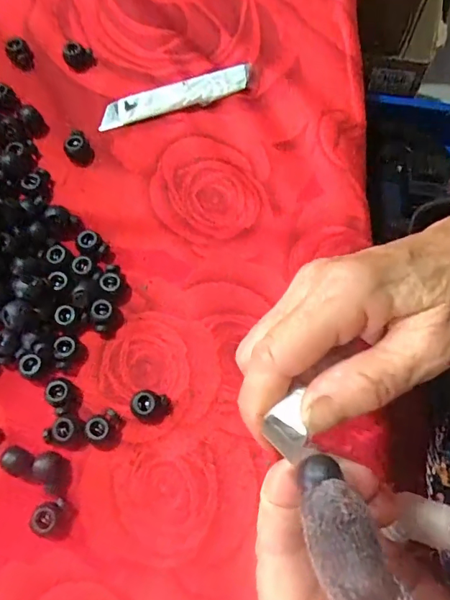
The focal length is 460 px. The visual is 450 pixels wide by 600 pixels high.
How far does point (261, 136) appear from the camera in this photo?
11.74 inches

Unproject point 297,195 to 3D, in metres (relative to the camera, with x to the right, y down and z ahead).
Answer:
(0.045, -0.064, 0.285)

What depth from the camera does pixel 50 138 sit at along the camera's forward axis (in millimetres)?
299

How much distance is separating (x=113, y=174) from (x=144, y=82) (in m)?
0.07

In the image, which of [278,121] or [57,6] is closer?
[278,121]

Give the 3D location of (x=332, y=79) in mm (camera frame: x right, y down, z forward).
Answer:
(73, -150, 314)

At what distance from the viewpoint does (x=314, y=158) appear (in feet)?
0.96

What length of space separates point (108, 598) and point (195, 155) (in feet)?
0.81

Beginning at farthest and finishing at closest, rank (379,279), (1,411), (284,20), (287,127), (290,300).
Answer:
(284,20) → (287,127) → (1,411) → (290,300) → (379,279)

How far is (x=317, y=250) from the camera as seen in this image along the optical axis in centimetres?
27.5

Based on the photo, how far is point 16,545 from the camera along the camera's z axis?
0.758ft

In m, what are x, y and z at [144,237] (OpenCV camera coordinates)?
(-0.050, -0.039, 0.284)

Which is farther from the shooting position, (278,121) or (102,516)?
(278,121)

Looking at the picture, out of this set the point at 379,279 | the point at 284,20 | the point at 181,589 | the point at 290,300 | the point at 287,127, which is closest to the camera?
the point at 379,279

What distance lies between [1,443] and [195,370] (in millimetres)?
110

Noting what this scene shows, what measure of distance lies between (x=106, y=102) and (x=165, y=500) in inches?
9.94

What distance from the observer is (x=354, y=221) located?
275 millimetres

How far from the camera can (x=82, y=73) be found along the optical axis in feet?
1.05

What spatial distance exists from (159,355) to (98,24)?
0.24m

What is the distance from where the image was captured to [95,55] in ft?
1.06

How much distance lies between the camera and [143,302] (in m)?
0.27

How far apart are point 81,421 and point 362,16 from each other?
890 millimetres

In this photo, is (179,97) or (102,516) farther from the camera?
(179,97)
